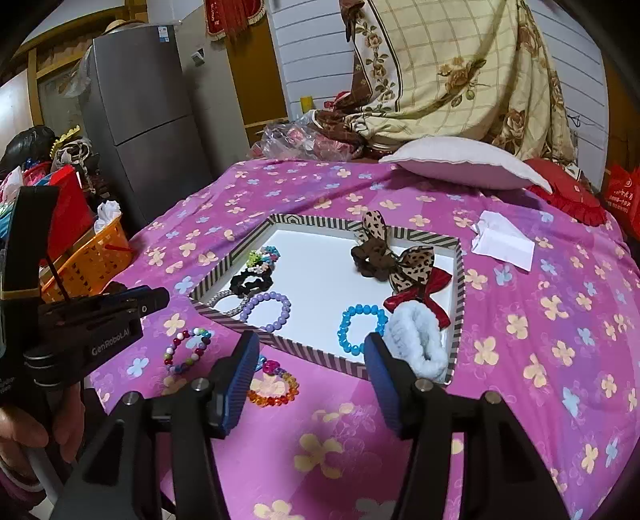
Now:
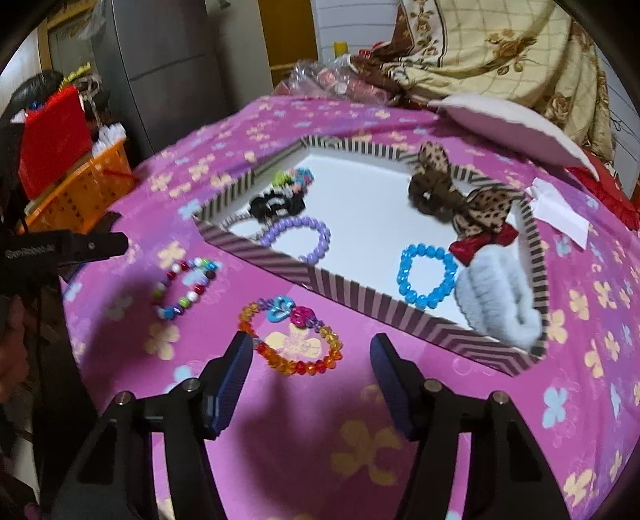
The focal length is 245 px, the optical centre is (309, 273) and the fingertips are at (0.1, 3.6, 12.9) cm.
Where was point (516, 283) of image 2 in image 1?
[426, 328]
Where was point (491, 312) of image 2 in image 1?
[402, 354]
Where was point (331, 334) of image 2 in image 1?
[290, 378]
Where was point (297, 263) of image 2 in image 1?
[263, 332]
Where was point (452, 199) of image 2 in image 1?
[384, 263]
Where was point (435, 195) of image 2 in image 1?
[370, 262]
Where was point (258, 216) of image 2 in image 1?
[237, 293]
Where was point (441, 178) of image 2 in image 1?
[375, 246]
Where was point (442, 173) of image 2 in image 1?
[378, 240]
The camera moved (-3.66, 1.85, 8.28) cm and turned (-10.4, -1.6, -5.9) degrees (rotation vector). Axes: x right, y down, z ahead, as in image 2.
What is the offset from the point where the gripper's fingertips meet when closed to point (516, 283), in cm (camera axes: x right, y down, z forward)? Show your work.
In image 1: (426, 328)
Lens distortion: too large to triangulate
Estimated depth: about 12.6 cm
Right of the camera: about 14.5 cm
Down from the camera: about 0.7 cm
From the fingertips = (right, down, depth) - fingertips = (14.5, 0.7, 12.6) - (0.1, 3.6, 12.9) = (14.4, -2.9, -0.3) cm
Between the fingers? no
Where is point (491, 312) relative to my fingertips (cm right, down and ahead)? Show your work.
In image 1: (402, 354)
Lens distortion: too large to triangulate
Estimated depth: about 12.8 cm
Right of the camera: about 12.1 cm
Down from the camera: about 2.6 cm
From the fingertips = (right, down, depth) - fingertips = (12.1, 2.6, 12.8) - (0.1, 3.6, 12.9) = (12.0, -1.0, -0.1) cm
Between the fingers? no
